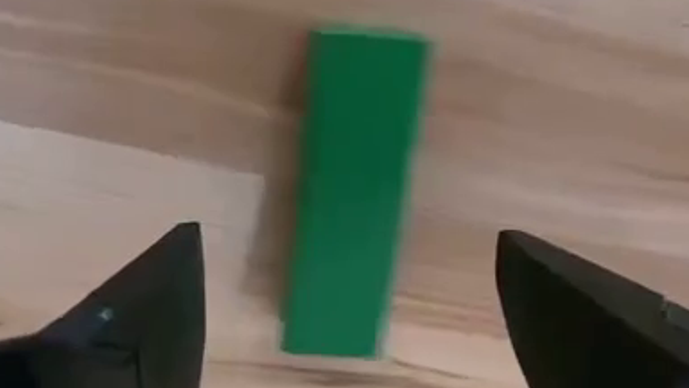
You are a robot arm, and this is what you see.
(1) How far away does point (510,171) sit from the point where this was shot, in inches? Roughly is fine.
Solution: 6 inches, roughly.
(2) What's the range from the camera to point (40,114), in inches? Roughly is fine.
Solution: Approximately 5 inches.
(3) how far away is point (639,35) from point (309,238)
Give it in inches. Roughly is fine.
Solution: Straight line: 3 inches.
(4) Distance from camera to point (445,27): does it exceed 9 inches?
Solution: No.
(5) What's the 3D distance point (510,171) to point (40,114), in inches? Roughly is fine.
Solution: The distance is about 4 inches.
